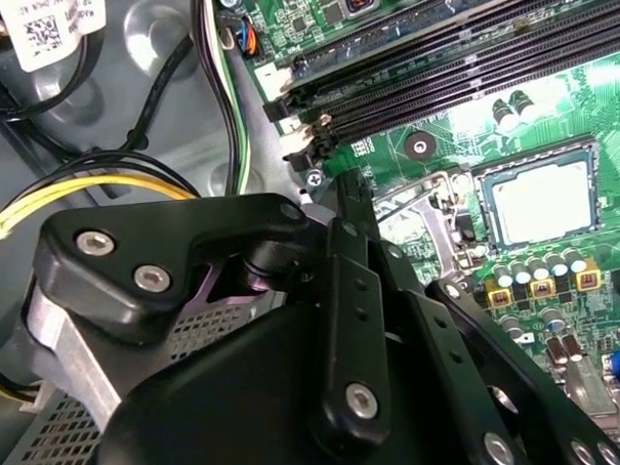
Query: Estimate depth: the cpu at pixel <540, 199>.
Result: Roughly 15.4 cm from the viewpoint.
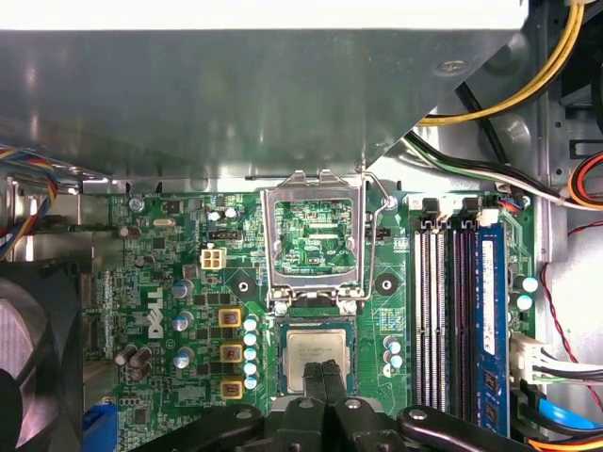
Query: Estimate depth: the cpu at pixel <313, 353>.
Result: Roughly 19.1 cm from the viewpoint.
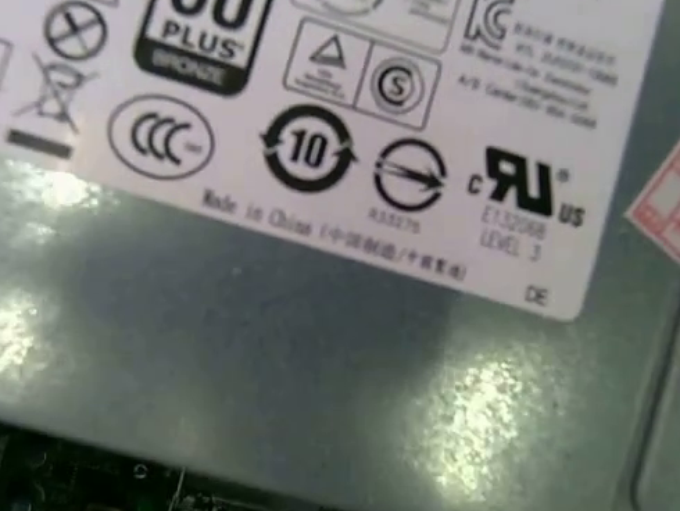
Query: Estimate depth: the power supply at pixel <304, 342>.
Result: Roughly 4.3 cm from the viewpoint.
